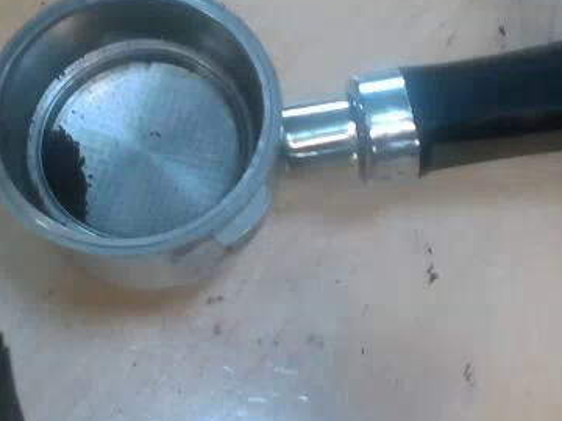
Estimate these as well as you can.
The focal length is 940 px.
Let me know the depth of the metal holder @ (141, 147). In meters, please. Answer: 0.22 meters
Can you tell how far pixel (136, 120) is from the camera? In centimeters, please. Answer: 22 centimeters
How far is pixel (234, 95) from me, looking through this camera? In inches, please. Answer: 9 inches
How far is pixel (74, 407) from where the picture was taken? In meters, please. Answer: 0.21 meters
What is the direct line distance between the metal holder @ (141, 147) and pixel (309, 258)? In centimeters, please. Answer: 5 centimeters
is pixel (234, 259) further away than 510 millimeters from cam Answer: no
